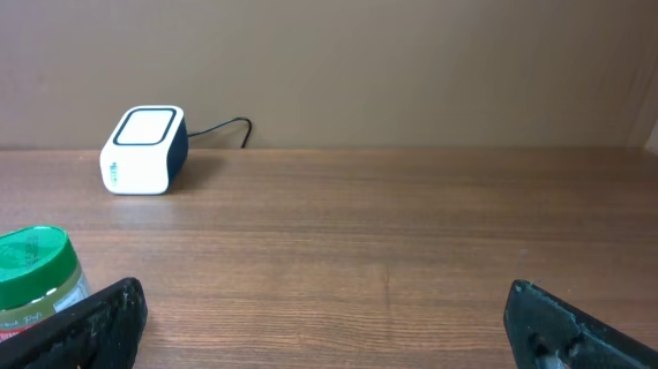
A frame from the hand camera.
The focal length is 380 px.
How far does the green-lidded jar sit to either side of the jaws?
Answer: Best guess: 8.1 inches left.
Estimate how much forward motion is left before the fingertips draw level with the green-lidded jar.
Answer: Estimated 4.8 inches.
